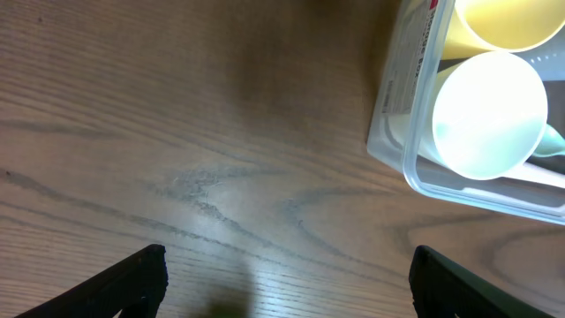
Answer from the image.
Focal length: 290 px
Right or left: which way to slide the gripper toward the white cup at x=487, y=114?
The white cup at x=487, y=114? right.
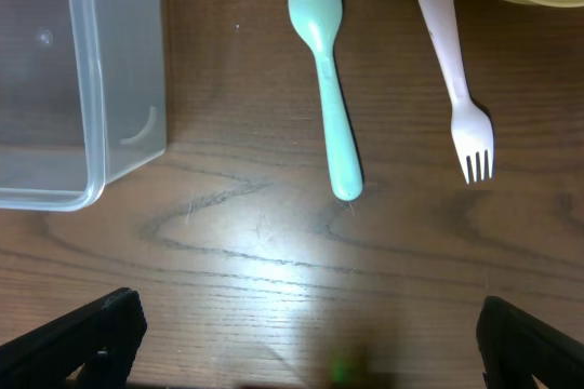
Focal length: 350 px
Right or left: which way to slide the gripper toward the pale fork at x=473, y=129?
The pale fork at x=473, y=129? right.
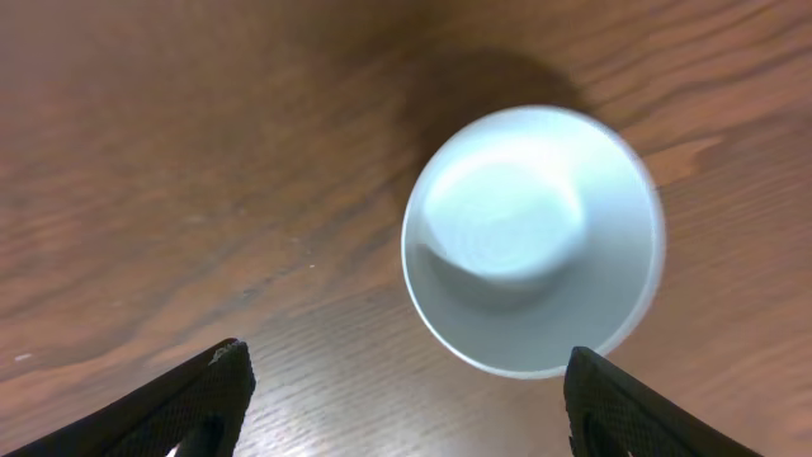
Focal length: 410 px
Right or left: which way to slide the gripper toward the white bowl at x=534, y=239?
The white bowl at x=534, y=239? right.
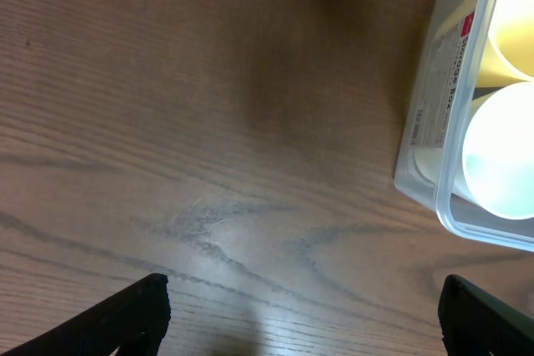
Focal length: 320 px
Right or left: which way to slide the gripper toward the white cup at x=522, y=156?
The white cup at x=522, y=156? right.
